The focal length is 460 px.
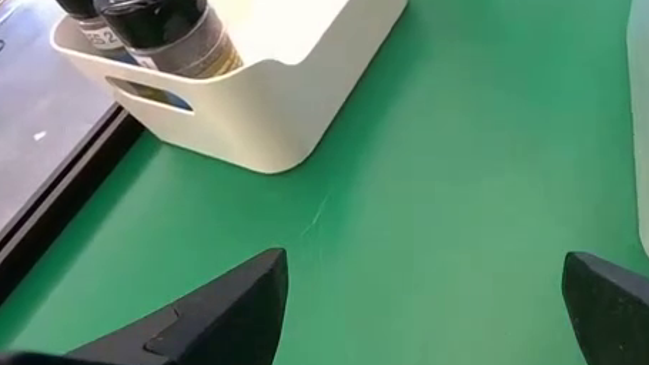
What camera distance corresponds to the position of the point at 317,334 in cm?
21.4

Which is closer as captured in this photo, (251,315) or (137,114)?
(251,315)

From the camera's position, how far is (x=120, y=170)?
0.314 meters

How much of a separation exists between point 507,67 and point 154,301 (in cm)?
24.0

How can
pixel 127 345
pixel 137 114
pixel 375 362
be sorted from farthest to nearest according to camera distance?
pixel 137 114 → pixel 375 362 → pixel 127 345

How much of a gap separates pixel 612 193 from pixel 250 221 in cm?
18.7

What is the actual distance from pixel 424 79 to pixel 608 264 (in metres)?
0.211

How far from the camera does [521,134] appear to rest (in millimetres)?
242

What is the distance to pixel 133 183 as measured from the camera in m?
0.304

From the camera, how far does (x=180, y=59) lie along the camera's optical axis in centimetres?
22.4

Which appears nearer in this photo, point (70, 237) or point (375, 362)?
point (375, 362)

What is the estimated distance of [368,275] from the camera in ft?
0.731

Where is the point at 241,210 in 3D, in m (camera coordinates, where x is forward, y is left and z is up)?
(0.267, 0.046, -0.016)

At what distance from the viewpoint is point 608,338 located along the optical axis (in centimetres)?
8.1

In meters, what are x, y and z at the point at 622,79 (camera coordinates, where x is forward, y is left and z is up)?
(0.242, -0.167, 0.058)

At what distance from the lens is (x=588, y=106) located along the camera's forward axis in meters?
0.239

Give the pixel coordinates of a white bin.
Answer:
(268, 59)

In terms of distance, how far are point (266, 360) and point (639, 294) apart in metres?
0.070
